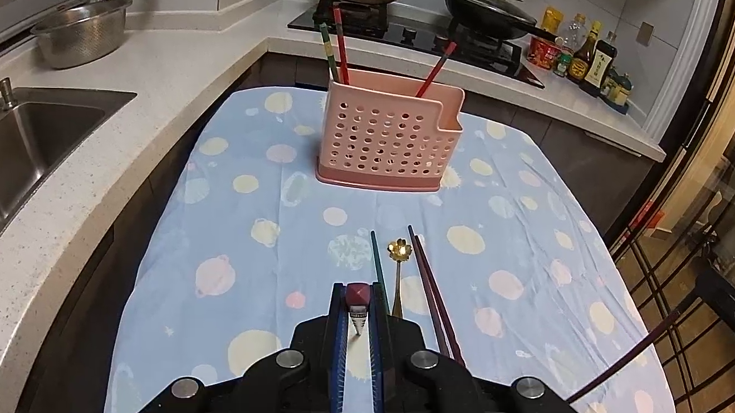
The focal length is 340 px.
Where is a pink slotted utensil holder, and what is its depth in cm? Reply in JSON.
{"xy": [385, 139], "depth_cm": 42.6}
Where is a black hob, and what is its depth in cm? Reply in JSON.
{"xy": [363, 21], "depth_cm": 94.6}
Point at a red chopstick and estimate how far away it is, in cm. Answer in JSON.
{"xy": [426, 87], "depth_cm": 43.6}
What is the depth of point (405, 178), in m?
0.48
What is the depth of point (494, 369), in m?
0.30
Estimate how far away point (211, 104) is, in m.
0.55
